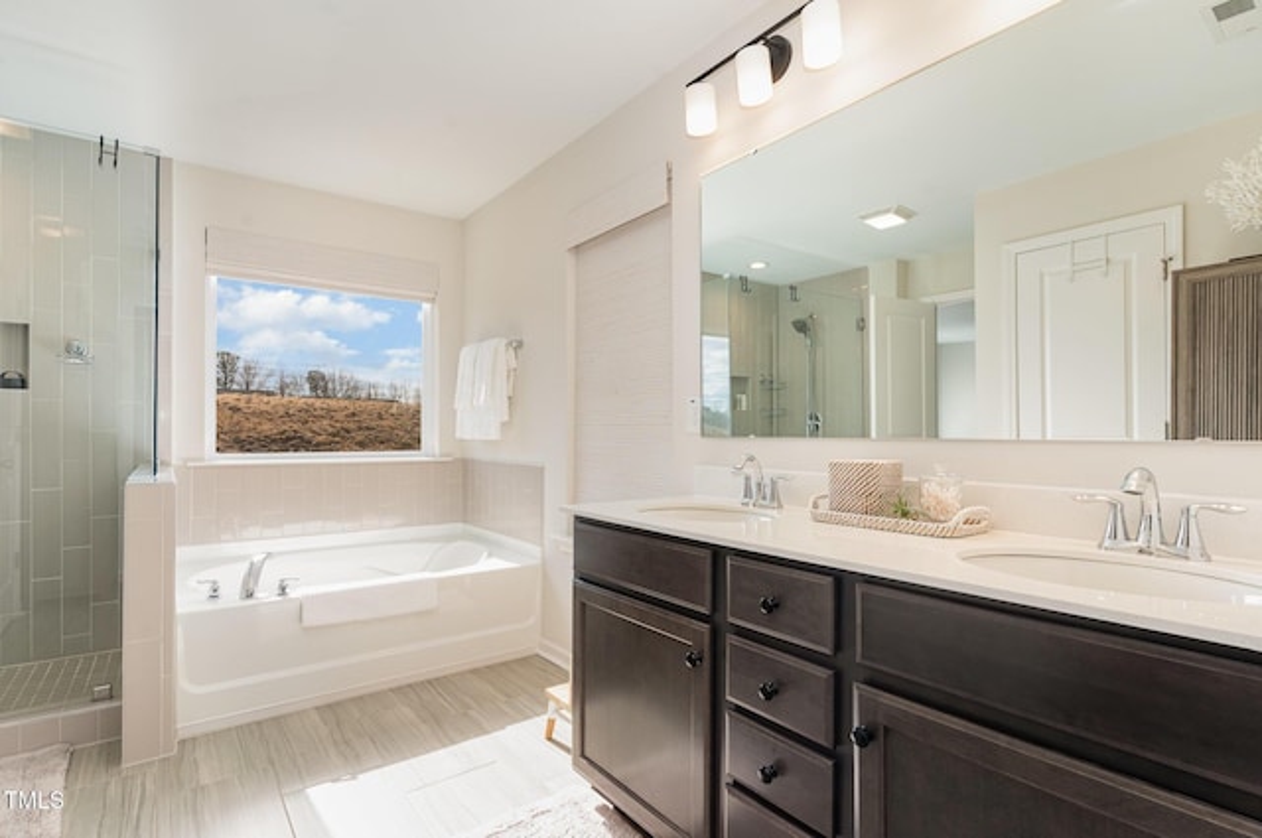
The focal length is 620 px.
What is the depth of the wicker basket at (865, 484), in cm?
156.0
